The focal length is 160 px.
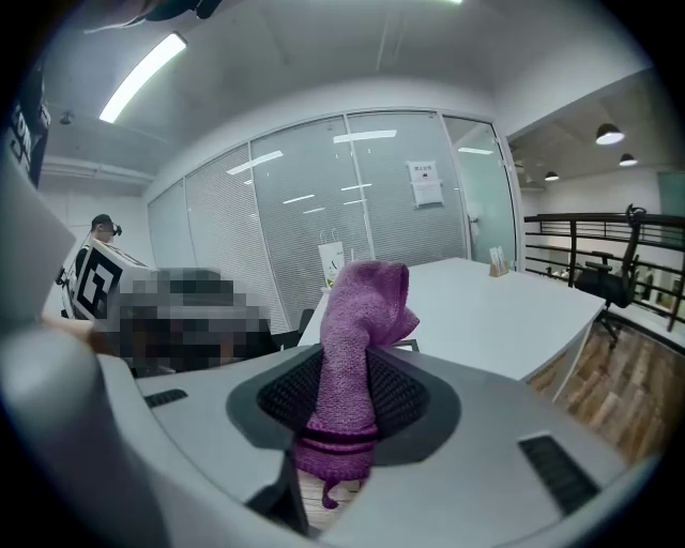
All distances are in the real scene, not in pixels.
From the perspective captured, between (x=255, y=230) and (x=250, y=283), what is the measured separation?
1.991 feet

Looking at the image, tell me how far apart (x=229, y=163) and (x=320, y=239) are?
4.844ft

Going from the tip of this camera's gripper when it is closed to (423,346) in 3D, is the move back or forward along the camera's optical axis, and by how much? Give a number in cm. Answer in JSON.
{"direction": "forward", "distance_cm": 24.4}

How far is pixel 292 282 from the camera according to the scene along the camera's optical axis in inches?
68.11

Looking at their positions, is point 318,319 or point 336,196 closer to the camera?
point 318,319

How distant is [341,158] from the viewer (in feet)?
4.82

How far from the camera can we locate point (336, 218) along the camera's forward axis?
5.220ft

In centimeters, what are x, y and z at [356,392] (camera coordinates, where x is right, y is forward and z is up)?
(0.8, 8.8, -7.7)

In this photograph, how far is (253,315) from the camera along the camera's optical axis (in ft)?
0.50

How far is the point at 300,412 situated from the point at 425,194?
190.1cm

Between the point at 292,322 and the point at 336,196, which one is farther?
the point at 292,322

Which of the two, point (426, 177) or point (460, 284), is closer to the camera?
point (460, 284)

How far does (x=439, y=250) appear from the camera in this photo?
1.61 metres

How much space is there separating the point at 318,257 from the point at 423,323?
1363 mm

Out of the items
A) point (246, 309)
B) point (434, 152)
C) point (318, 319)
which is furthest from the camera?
point (434, 152)

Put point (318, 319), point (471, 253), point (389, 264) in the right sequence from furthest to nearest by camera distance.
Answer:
point (471, 253), point (318, 319), point (389, 264)

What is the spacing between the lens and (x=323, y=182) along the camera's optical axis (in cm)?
152.3

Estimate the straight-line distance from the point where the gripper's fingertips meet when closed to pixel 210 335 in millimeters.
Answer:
118

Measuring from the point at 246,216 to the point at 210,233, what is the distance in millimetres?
588

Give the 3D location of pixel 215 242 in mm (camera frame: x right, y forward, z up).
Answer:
(-1577, 1663, 345)

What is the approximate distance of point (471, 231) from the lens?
1651 millimetres

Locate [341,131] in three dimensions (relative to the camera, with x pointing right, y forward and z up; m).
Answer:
(-0.026, 1.401, 1.478)

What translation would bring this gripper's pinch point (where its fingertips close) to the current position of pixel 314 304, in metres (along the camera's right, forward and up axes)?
(-0.333, 1.668, -0.328)

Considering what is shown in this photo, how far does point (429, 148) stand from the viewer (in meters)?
1.41

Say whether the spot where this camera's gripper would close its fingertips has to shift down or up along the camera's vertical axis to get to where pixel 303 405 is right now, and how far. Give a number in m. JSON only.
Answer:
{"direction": "down", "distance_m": 0.028}

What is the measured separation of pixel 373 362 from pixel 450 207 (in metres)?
1.98

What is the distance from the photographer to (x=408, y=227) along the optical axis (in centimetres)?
158.1
